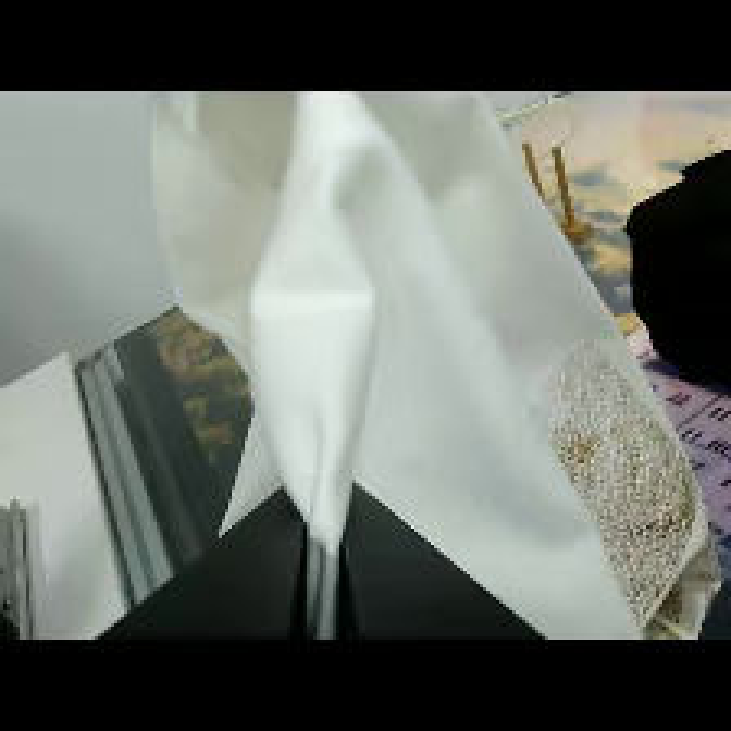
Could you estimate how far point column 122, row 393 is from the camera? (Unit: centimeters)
91cm
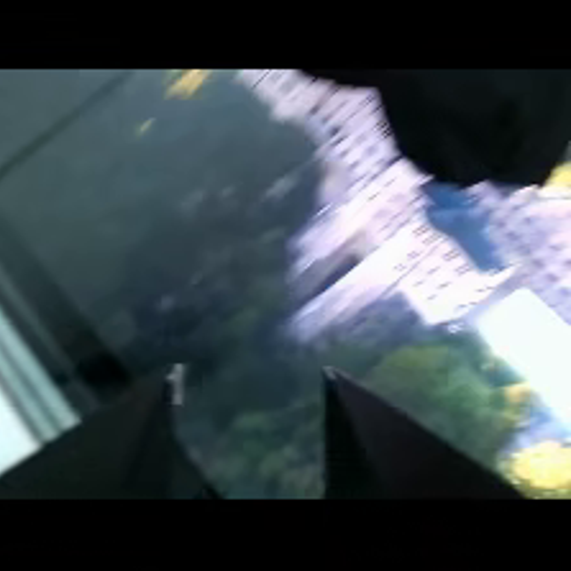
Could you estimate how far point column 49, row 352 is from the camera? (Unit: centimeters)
56cm
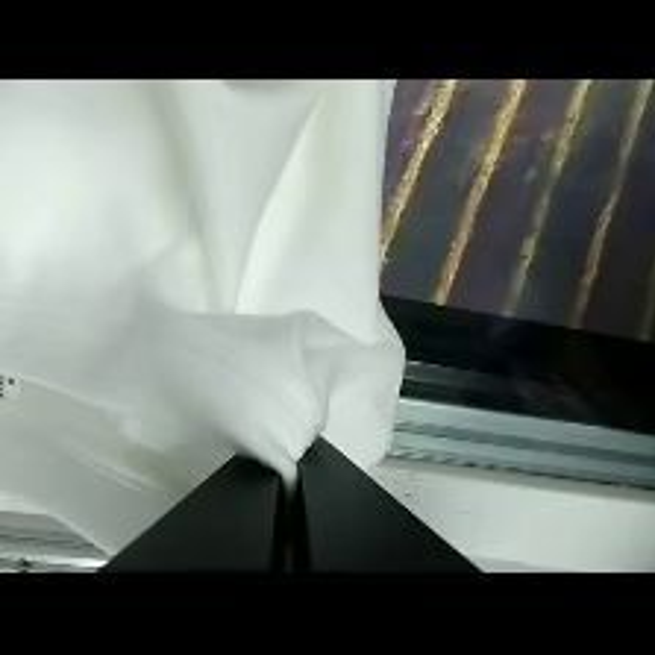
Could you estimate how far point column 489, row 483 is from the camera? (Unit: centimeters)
43cm
